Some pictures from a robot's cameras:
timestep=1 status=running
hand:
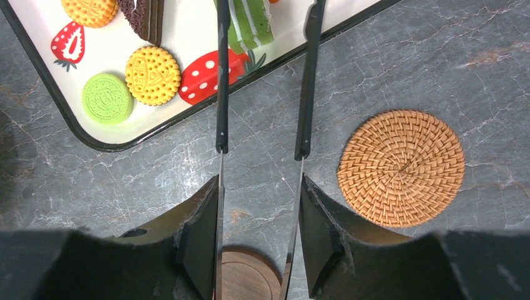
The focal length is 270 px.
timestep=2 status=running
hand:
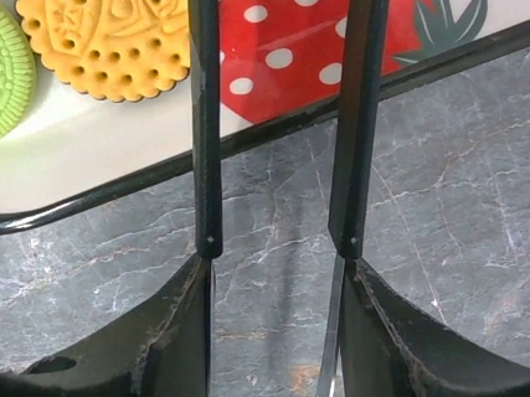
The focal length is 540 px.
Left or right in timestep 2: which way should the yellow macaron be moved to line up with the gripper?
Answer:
right
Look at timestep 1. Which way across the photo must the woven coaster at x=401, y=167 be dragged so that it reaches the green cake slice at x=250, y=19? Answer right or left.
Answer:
left
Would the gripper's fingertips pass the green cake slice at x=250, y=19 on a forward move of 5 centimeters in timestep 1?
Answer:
no
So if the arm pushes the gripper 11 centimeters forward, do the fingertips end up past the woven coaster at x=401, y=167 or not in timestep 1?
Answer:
yes
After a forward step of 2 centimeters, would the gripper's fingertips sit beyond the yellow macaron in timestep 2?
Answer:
no
